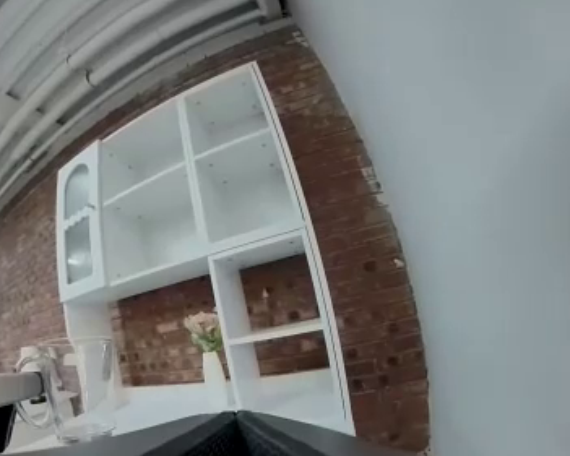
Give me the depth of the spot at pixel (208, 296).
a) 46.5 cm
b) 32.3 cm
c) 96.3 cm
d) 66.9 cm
c

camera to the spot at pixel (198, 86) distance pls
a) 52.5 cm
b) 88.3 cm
b

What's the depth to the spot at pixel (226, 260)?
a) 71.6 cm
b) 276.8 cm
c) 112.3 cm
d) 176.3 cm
a

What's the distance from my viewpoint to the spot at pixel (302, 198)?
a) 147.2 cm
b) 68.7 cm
b

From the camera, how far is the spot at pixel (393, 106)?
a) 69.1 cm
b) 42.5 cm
a

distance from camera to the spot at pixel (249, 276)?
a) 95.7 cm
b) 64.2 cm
a

